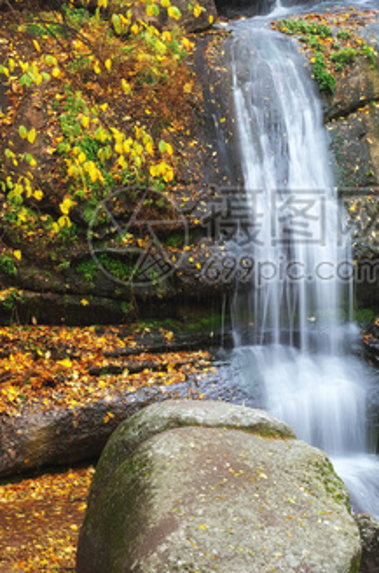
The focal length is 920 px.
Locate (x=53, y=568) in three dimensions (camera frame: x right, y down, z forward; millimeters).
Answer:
(-904, 1877, 6324)

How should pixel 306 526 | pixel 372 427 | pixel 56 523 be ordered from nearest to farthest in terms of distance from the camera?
pixel 306 526
pixel 56 523
pixel 372 427

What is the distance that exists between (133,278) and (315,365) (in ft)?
6.82

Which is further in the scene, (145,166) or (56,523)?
(145,166)

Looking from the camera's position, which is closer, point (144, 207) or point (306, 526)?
point (306, 526)

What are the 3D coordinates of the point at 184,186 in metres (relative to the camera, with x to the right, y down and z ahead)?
(-0.06, -1.09, 9.98)

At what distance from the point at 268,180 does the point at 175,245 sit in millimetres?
1415

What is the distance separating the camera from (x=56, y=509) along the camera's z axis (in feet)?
25.1

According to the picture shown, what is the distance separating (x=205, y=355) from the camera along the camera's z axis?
30.6 feet

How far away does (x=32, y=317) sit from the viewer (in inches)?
370

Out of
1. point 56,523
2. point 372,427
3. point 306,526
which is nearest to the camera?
point 306,526

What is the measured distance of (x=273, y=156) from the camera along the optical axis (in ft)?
34.2

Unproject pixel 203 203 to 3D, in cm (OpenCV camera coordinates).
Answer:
(15, -90, 995)

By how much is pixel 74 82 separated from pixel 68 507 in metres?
4.67

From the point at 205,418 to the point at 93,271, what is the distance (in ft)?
10.4

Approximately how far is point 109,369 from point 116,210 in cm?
176

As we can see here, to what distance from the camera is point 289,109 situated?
10636mm

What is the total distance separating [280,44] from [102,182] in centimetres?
335

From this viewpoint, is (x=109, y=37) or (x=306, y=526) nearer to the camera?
(x=306, y=526)

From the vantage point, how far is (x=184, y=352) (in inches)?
372

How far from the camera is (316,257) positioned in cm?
997

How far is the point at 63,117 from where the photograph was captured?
9940 mm

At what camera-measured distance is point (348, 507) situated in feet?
20.7
